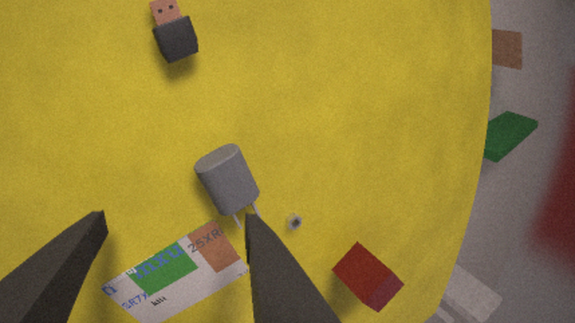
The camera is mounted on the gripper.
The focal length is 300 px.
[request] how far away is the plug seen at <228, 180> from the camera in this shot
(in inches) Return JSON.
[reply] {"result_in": 5.8}
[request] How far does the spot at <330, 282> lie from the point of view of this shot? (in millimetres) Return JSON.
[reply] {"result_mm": 252}
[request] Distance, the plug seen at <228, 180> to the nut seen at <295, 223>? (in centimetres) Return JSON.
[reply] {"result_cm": 7.1}
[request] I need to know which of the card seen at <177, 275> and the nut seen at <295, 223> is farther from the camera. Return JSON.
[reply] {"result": "nut"}
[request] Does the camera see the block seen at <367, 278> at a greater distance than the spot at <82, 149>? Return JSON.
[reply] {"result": true}
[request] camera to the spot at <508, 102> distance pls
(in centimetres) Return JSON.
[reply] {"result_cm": 200.0}
